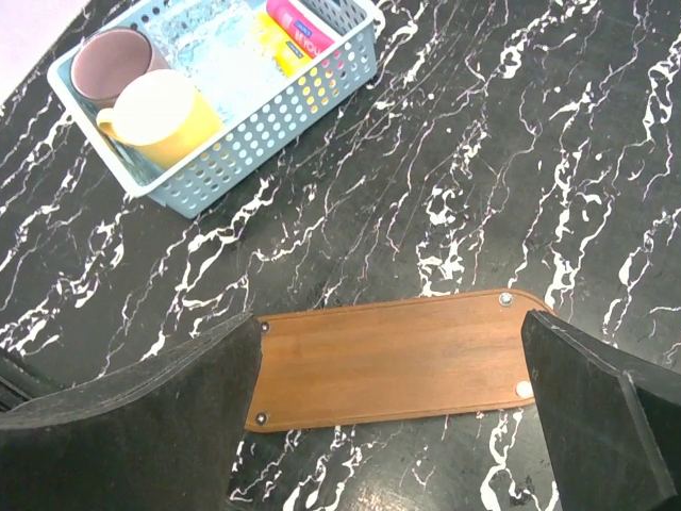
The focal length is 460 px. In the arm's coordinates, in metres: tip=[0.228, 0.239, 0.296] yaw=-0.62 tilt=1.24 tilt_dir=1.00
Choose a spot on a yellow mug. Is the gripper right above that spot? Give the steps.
Yellow mug: pixel (161, 119)
Spot straight below the gripper: (434, 390)
Error right in the image ≈ -0.229 m
Error up in the image ≈ 0.230 m
Image right, in the arm's axes = (cos(yaw), sin(yaw)) = (cos(-0.62), sin(-0.62)) = (0.814, -0.581)
Image up, in the arm's axes = (-sin(yaw), cos(yaw)) = (0.581, 0.814)
Move = error right · image right + error up · image up = -0.229 · (0.814, -0.581) + 0.230 · (0.581, 0.814) = (-0.053, 0.320) m
Goal = tip + move = (0.228, 0.239) + (-0.053, 0.320) = (0.175, 0.559) m
Distance to move = √((-0.053)² + 0.320²) = 0.324 m
Lined up (within 0.02 m)? 0.324 ≥ 0.02, so no
